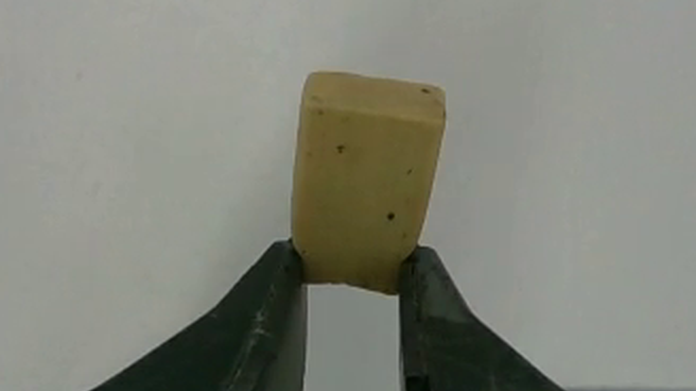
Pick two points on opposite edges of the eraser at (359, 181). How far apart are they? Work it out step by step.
Physical size ~ 2.1 cm
Endpoints: (295, 172), (430, 192)
Size in the image = sqrt((430 - 295)**2 + (192 - 172)**2) = 136 px
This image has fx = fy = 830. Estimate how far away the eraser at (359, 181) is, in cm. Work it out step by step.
Distance from the camera = focal length * physical size / size in the image = 830 * 2.1 / 136 = 12.8 cm
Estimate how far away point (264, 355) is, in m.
0.095
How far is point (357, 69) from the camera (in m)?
0.228
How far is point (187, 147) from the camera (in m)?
0.245
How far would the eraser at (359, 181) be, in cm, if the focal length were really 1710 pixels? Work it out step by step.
Distance from the camera = focal length * physical size / size in the image = 1710 * 2.1 / 136 = 26.4 cm
